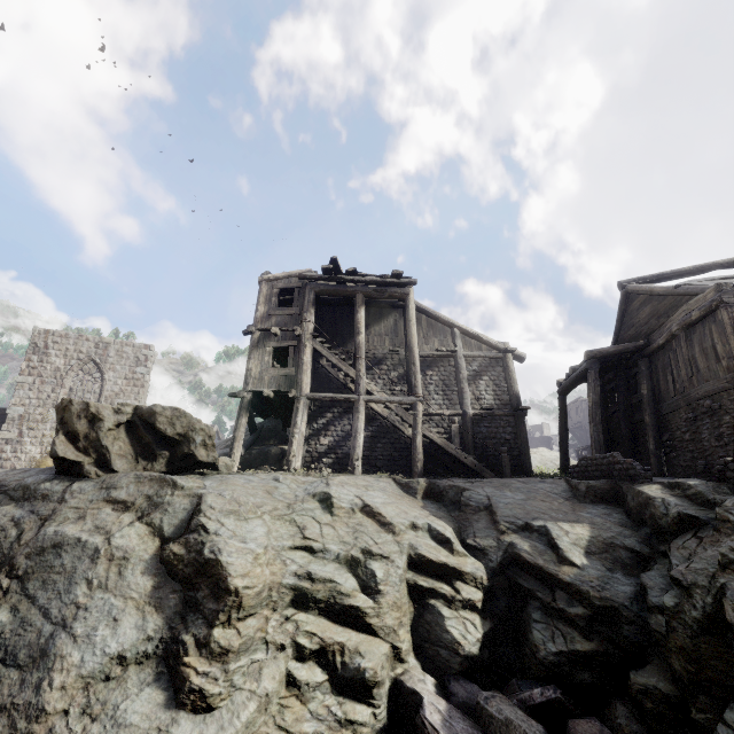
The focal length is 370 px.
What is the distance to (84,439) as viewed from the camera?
962 cm

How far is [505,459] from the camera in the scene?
1422cm

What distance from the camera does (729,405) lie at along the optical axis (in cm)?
1053

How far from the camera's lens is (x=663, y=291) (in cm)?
1362

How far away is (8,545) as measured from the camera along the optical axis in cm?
822

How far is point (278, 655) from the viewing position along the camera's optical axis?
694 cm

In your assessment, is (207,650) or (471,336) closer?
(207,650)

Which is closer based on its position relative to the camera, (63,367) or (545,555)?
(545,555)

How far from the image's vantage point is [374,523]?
9.46m

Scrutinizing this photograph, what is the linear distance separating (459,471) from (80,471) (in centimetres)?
1228

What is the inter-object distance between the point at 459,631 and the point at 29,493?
1089 centimetres

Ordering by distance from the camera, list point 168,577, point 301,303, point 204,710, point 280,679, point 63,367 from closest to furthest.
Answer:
1. point 204,710
2. point 280,679
3. point 168,577
4. point 301,303
5. point 63,367

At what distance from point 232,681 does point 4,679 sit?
158 inches

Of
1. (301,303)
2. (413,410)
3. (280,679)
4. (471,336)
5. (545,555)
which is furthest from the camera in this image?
(471,336)

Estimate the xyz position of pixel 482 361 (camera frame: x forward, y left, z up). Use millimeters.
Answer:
(17938, -5633, 252)

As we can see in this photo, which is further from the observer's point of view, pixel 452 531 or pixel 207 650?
pixel 452 531

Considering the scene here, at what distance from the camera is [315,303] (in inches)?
711

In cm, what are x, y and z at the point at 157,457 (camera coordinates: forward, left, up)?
(999, 570, -245)

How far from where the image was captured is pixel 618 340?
692 inches

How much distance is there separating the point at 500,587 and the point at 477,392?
9399 mm

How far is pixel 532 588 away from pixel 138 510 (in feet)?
30.8

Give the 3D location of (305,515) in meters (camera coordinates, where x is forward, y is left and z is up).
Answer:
(9.17, 1.53, -3.71)

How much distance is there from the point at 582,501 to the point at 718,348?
20.4ft
